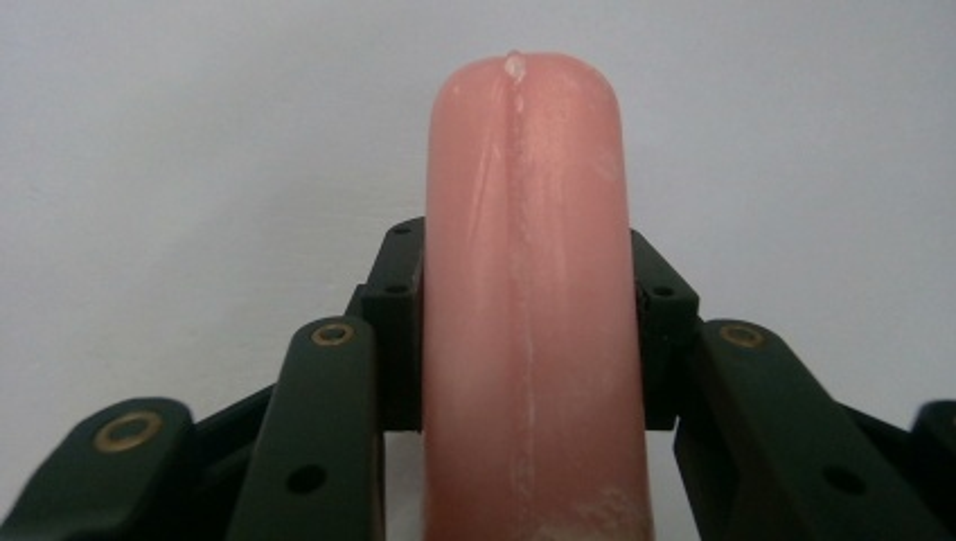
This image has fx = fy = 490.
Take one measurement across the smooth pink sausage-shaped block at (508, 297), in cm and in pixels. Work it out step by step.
Actual span ≈ 3.3 cm
Edges: (425, 297), (632, 297)
Apparent span = 632 − 425 = 207 px
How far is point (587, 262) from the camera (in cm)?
7.6
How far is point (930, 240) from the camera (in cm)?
13.9
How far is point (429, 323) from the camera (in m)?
0.080
